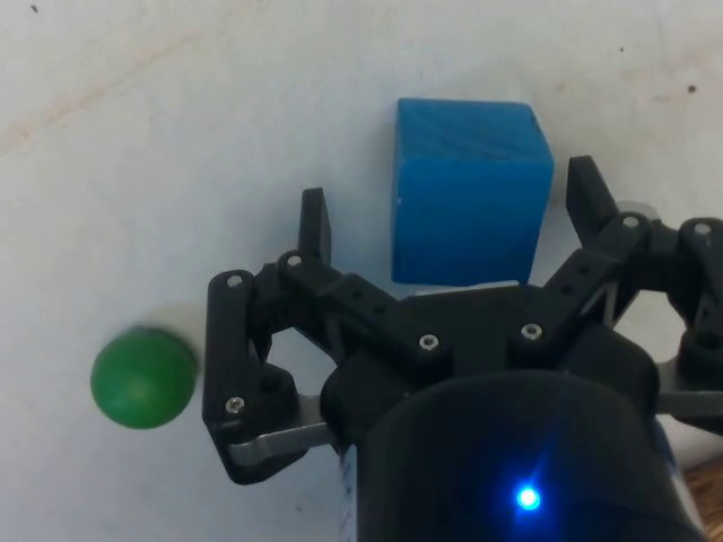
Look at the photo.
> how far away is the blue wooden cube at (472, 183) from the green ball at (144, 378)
0.164 m.
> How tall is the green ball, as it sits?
0.041 m.
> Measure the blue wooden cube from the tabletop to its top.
0.055 m.
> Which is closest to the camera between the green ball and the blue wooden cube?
The blue wooden cube.
